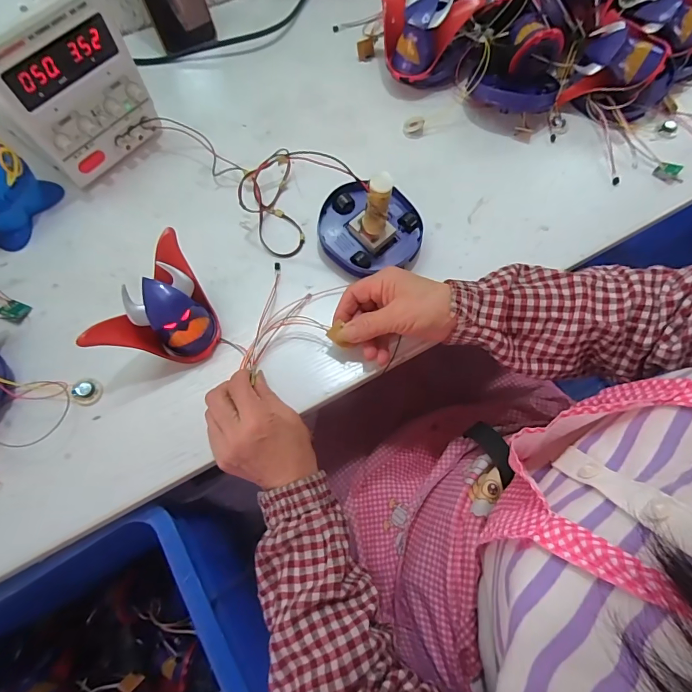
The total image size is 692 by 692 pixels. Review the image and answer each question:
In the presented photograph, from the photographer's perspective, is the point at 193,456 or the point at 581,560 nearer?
the point at 581,560

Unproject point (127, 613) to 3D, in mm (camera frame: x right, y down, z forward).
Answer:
(-282, 346, 491)

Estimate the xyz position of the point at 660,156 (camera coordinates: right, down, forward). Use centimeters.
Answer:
(38.7, -23.1, 49.8)

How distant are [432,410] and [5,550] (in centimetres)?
49.3

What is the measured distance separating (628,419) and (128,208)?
530 millimetres

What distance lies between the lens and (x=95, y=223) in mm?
453

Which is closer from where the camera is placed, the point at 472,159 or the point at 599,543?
the point at 599,543

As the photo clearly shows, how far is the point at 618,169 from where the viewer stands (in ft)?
1.626

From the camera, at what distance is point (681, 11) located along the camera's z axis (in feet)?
1.618

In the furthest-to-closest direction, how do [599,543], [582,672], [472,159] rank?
[472,159]
[599,543]
[582,672]

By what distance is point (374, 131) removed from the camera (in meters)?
0.511

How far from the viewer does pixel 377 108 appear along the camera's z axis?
52.9 cm

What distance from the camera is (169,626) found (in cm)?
47.9

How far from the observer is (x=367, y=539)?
0.464 m

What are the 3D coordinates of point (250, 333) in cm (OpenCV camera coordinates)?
(-9.8, -1.2, 40.8)

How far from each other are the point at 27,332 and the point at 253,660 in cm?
39.6

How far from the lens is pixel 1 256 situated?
434mm

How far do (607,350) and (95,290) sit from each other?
515 millimetres

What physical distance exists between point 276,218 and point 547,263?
31.3 centimetres

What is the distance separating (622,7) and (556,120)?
16.4 cm

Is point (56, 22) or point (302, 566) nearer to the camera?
point (302, 566)

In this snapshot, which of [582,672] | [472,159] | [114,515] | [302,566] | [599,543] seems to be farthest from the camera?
[472,159]

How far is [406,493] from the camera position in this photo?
490mm
